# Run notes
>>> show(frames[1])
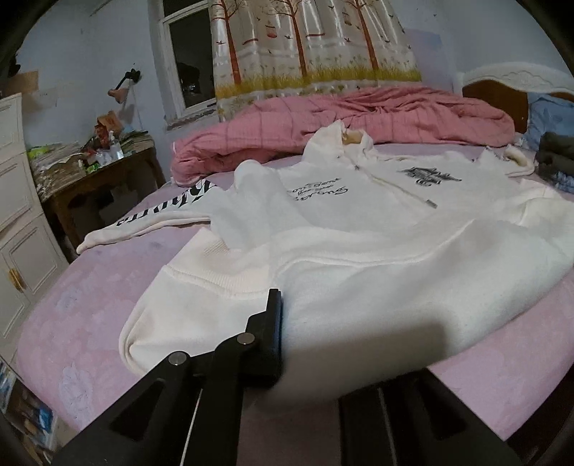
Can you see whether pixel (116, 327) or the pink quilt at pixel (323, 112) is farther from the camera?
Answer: the pink quilt at pixel (323, 112)
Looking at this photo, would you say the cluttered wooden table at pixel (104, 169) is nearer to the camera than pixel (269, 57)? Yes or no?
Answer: yes
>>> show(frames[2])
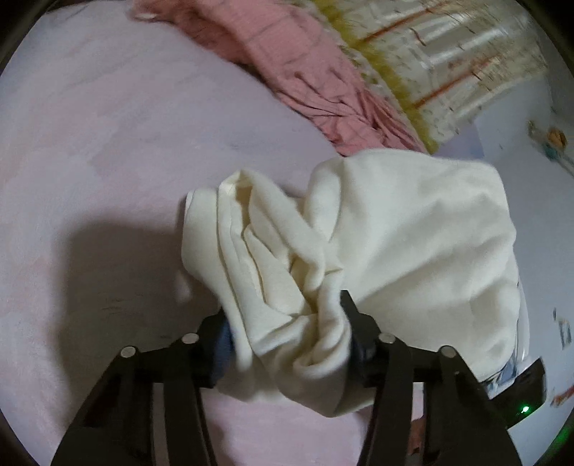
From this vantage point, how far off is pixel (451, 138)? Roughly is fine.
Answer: 98 cm
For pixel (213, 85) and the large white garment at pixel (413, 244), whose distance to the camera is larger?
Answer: pixel (213, 85)
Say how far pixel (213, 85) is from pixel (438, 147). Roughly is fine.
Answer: 135 cm
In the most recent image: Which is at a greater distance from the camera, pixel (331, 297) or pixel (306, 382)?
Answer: pixel (331, 297)
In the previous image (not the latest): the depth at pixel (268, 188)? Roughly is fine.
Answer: 35 cm
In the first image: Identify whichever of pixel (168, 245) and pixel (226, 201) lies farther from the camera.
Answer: pixel (226, 201)
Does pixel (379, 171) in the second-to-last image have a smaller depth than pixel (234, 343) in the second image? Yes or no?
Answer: no
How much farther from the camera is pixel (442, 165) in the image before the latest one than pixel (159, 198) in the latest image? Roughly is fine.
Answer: 24 cm
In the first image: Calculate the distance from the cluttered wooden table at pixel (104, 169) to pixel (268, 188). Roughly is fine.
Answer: 107 cm
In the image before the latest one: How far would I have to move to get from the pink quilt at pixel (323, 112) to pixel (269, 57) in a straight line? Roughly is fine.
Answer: 68 cm
